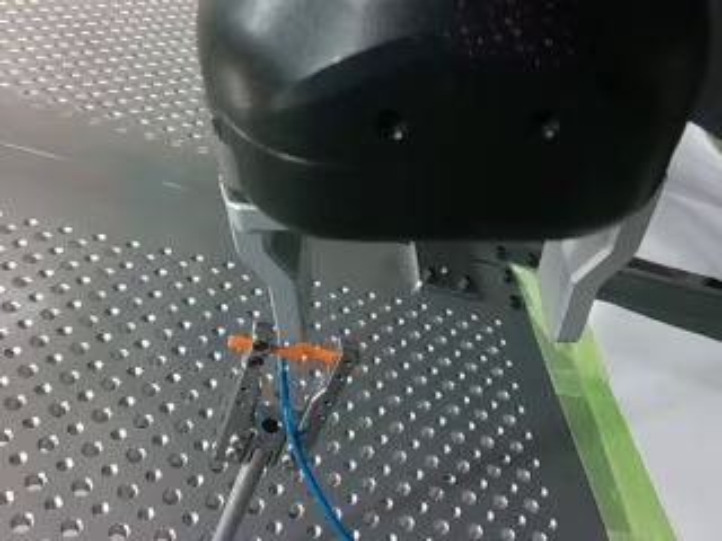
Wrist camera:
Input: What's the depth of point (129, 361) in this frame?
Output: 0.375 m
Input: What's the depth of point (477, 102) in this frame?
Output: 0.076 m
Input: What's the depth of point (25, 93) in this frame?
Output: 0.518 m
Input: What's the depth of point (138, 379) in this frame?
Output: 0.369 m
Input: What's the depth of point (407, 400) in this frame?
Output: 0.420 m
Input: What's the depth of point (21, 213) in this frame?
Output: 0.429 m
